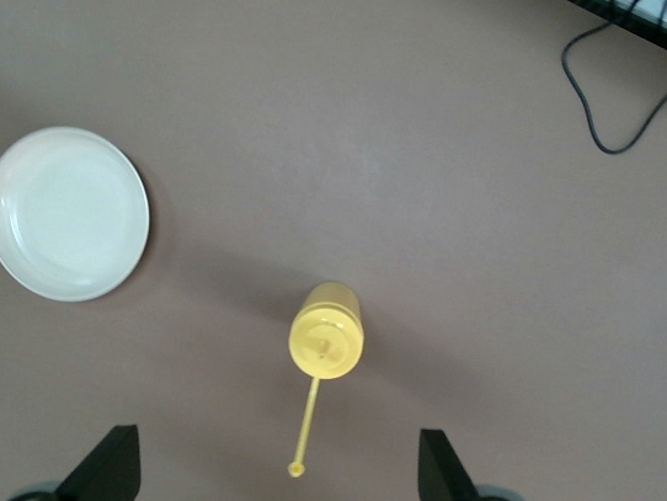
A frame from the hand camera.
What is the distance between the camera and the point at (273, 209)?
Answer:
About 21.8 in.
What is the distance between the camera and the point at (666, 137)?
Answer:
About 21.2 in.
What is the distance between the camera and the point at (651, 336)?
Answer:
About 21.7 in.
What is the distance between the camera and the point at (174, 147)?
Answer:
About 21.8 in.
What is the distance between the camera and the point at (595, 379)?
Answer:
About 21.8 in.
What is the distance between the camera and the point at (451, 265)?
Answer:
About 21.7 in.
